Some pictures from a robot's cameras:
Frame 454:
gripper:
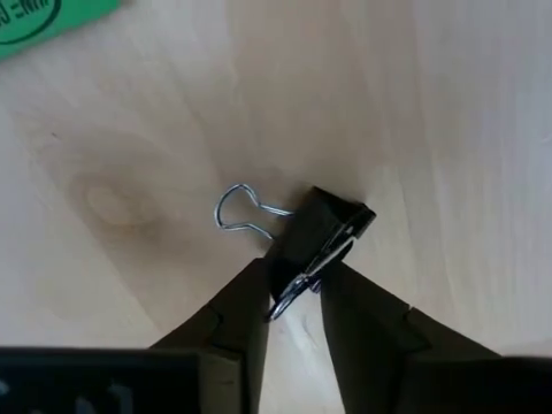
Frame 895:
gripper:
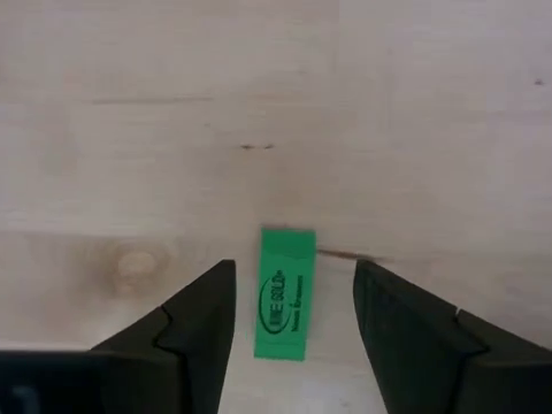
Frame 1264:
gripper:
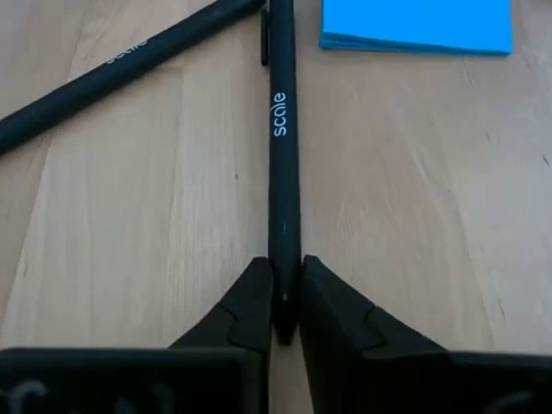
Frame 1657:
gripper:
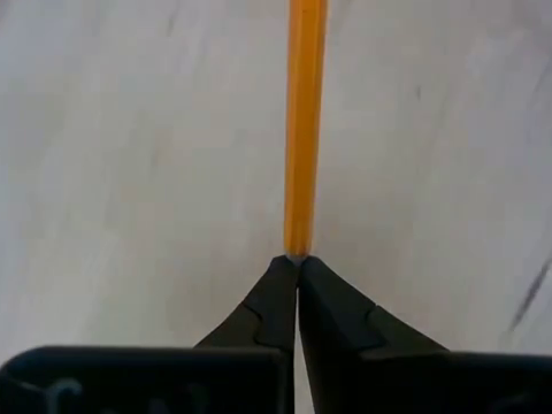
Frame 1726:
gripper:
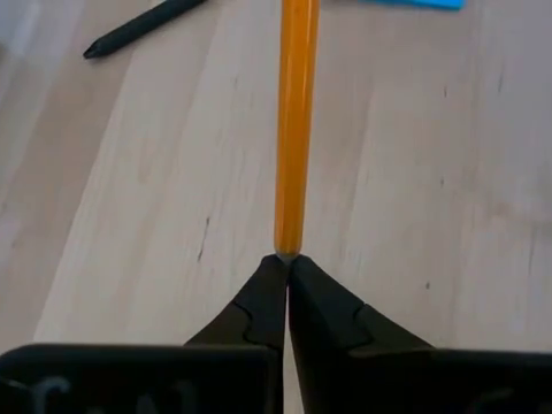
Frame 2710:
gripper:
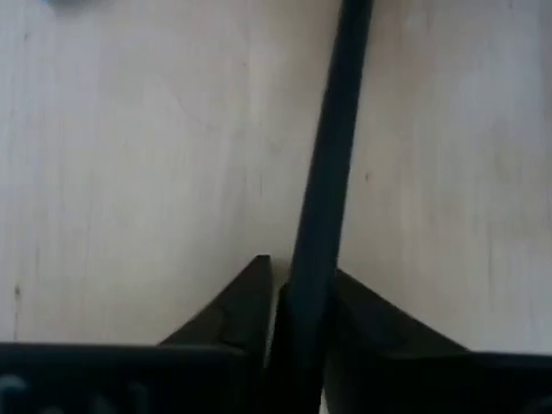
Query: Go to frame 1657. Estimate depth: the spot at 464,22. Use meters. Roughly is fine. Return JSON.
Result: {"value_m": 0.14}
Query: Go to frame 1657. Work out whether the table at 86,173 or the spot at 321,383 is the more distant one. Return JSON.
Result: {"value": "table at 86,173"}
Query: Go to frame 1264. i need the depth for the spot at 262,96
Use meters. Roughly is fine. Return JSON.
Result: {"value_m": 0.12}
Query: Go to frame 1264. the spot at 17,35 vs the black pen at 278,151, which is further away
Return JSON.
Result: {"value": "spot at 17,35"}
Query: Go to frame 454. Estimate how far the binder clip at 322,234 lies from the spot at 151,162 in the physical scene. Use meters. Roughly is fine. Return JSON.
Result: {"value_m": 0.05}
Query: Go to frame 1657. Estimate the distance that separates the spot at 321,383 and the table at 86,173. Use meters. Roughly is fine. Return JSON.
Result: {"value_m": 0.12}
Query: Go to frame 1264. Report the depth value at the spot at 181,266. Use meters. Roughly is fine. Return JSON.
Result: {"value_m": 0.10}
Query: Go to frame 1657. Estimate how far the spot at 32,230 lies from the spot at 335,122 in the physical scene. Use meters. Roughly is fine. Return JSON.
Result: {"value_m": 0.13}
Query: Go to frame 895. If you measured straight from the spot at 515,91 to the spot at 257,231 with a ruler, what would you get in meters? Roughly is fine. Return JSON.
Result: {"value_m": 0.10}
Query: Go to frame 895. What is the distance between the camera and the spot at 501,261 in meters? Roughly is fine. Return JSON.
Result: {"value_m": 0.14}
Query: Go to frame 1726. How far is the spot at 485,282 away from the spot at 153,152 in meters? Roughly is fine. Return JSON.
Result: {"value_m": 0.17}
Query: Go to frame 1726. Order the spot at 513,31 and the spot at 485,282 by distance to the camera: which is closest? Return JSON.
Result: {"value": "spot at 485,282"}
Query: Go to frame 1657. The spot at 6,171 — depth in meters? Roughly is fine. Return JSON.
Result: {"value_m": 0.15}
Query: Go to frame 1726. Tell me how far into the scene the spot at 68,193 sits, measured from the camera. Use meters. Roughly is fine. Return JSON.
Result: {"value_m": 0.19}
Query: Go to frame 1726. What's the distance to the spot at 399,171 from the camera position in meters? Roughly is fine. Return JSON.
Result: {"value_m": 0.18}
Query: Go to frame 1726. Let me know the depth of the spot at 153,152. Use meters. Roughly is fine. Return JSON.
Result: {"value_m": 0.20}
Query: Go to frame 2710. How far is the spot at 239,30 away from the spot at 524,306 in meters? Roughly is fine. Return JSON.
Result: {"value_m": 0.12}
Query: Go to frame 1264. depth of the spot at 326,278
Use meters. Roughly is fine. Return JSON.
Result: {"value_m": 0.09}
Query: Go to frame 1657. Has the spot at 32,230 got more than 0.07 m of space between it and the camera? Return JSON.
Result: {"value": true}
